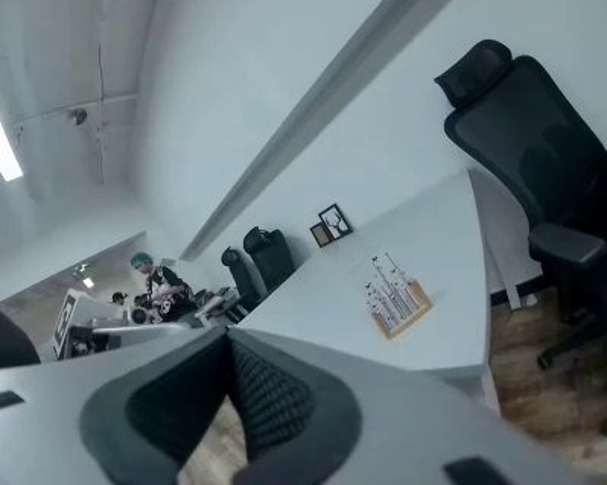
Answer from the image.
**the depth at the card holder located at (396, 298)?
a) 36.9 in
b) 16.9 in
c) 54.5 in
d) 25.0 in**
b

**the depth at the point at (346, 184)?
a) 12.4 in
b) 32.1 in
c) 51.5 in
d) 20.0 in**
c

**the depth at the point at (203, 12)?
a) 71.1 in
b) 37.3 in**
b

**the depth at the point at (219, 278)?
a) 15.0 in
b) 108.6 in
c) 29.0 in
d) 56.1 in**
b

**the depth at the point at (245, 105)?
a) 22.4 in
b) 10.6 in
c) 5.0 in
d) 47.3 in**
d

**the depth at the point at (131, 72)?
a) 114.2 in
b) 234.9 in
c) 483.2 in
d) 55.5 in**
d

